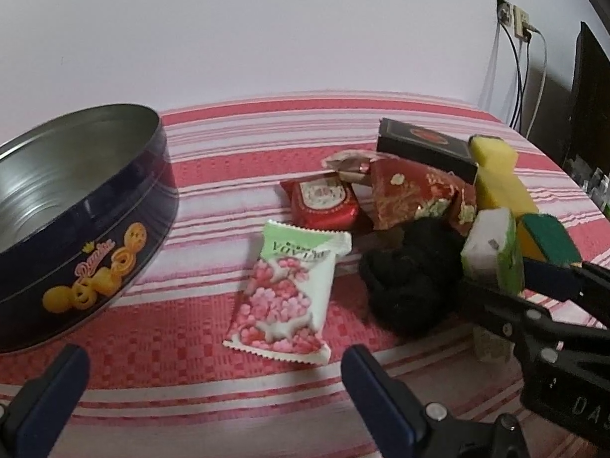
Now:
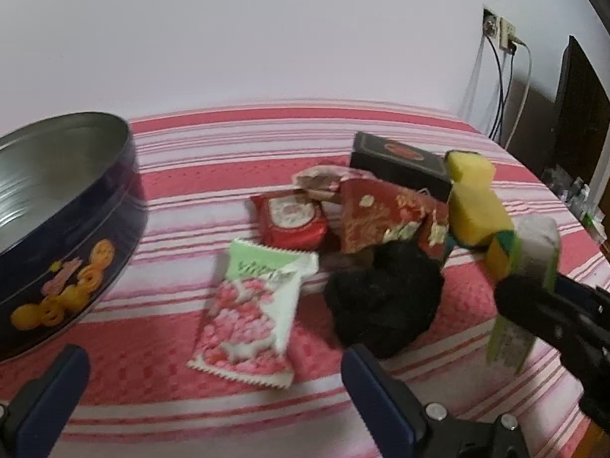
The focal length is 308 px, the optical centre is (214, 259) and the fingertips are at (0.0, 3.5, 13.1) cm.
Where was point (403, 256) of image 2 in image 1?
[433, 235]
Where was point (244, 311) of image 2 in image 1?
[280, 289]
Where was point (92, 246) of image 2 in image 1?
[125, 229]
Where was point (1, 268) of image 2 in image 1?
[27, 254]
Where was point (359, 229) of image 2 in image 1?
[391, 207]
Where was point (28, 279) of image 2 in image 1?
[59, 262]
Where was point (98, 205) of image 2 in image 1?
[128, 192]
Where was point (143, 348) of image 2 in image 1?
[176, 330]
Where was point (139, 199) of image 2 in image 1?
[169, 187]
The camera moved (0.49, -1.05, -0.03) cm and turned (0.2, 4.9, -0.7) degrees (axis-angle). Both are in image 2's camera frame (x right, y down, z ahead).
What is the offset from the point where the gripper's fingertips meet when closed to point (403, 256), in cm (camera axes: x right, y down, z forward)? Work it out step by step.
Match in image 1: (433, 235)
Lens distortion: too large to triangulate
Depth by eye ≈ 14.0 cm
Right of the camera ≈ 10.0 cm
Down from the camera ≈ -0.2 cm
Offset = (right, down, depth) - fingertips = (10.0, -0.2, 14.0) - (0.0, 3.5, 13.1) = (10.0, -3.7, 0.9) cm
Between the fingers? no
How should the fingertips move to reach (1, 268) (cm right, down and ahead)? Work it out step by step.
Match in image 1: (27, 254)
Lens distortion: too large to triangulate
Depth by eye ≈ 12.4 cm
Right of the camera ≈ -10.4 cm
Down from the camera ≈ 0.5 cm
Offset = (right, down, depth) - fingertips = (-10.4, 0.5, 12.4) - (0.0, 3.5, 13.1) = (-10.4, -3.0, -0.7) cm
Between the fingers? no
